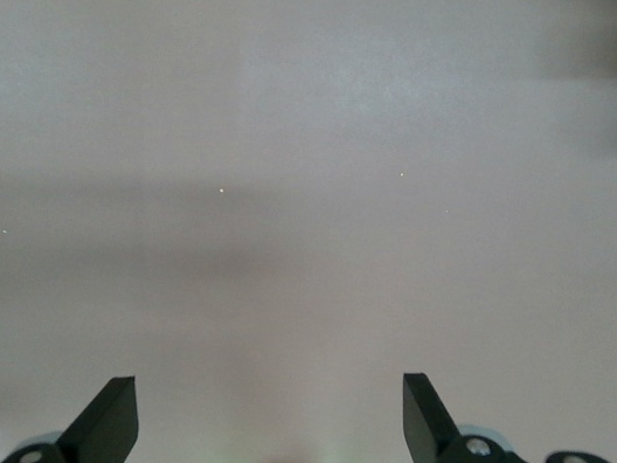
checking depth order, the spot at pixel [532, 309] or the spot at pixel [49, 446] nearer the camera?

spot at pixel [49, 446]

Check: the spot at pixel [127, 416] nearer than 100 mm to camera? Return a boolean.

false

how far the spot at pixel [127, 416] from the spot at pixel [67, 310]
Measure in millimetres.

604

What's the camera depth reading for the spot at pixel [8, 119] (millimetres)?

598

